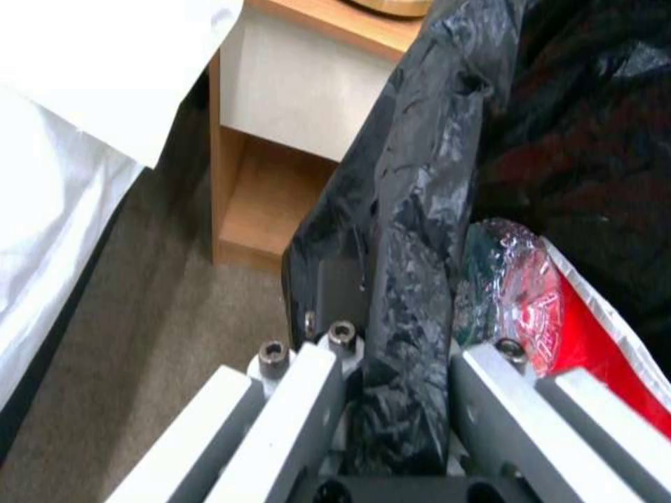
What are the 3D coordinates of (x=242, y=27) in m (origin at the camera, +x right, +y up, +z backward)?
(-0.110, 0.198, -0.400)

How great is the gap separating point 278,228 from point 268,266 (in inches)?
2.46

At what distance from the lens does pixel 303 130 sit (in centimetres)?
48.8

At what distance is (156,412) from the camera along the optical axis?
548 millimetres

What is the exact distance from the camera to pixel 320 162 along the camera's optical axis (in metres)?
0.812

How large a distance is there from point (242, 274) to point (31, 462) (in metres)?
0.379

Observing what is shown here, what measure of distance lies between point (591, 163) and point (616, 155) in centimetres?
1.1

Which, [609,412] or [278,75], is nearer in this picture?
[609,412]

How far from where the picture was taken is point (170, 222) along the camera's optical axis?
71.2cm

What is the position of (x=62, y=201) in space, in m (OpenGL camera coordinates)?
(-0.161, 0.022, -0.198)

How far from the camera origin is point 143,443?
52.5 cm

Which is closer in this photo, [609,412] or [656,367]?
[609,412]

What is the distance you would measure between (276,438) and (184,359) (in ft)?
1.974

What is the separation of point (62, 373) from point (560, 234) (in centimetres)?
67.8

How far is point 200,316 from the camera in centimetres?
63.9

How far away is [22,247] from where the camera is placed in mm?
179

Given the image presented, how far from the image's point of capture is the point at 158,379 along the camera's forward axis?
0.571 m

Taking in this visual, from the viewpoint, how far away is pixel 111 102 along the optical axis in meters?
0.196

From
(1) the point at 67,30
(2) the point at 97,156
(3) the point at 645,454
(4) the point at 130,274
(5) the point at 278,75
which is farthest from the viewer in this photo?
(4) the point at 130,274

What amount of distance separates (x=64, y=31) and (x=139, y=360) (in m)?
0.503

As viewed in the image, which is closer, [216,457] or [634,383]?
[216,457]

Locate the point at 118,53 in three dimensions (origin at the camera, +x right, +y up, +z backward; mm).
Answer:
(-124, 84, -191)

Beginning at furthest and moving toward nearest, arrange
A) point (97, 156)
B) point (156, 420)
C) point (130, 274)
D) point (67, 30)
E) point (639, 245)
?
point (130, 274), point (156, 420), point (97, 156), point (639, 245), point (67, 30)
